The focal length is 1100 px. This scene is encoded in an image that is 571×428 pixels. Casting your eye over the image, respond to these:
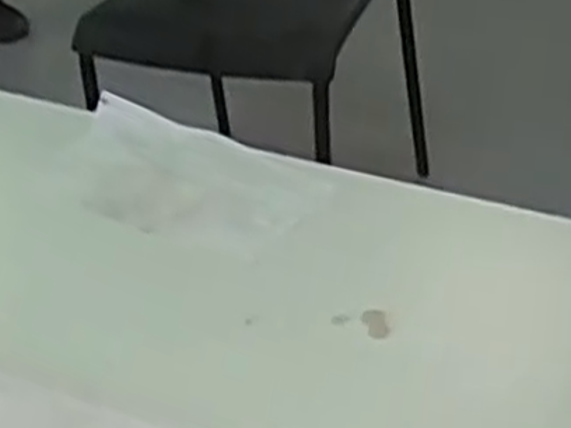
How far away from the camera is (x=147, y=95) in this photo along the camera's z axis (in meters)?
1.622

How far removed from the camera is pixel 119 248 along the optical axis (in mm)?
609

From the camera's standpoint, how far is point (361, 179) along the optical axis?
0.641 m

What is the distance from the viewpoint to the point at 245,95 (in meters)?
1.545

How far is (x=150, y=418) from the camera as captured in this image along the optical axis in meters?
0.470

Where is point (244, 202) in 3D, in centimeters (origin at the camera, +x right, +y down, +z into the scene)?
(-2.3, -0.6, 61.1)

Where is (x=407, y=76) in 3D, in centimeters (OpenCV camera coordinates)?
(22.6, -25.4, 205.5)

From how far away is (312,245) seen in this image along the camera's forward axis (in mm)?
622

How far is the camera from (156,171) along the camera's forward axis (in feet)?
2.089

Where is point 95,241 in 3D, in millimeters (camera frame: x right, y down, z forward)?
(-106, 15, 615)

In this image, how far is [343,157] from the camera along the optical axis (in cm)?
227.4

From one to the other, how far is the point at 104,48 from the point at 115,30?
47mm

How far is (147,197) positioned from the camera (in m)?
0.625
